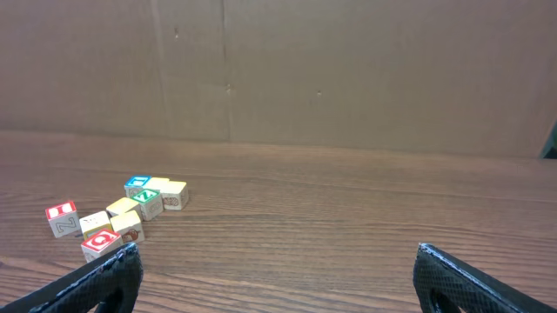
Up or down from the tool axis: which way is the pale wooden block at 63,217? Down.
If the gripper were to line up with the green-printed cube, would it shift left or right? Left.
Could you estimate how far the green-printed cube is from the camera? 39.1 centimetres.
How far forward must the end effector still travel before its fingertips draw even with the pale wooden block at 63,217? 21.8 centimetres.
